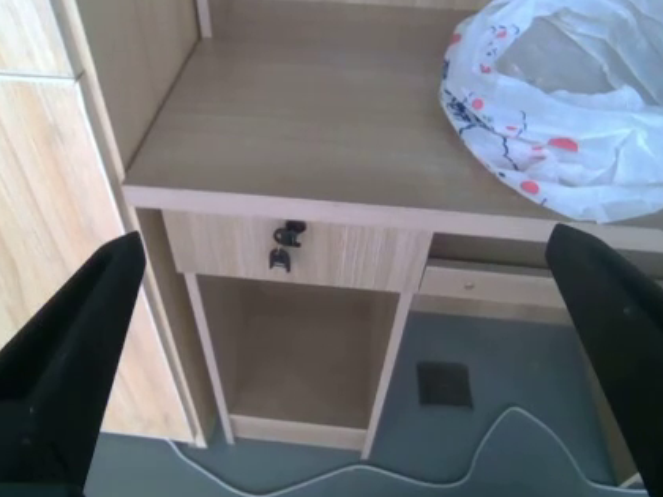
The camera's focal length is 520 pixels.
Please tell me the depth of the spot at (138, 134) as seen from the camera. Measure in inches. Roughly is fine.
approximately 22in

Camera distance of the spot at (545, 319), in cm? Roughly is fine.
approximately 127cm

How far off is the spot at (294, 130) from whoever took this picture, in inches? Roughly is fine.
approximately 23in

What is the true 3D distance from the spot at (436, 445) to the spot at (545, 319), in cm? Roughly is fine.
approximately 43cm

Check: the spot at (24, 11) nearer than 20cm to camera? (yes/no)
no

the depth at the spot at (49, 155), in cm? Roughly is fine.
approximately 49cm

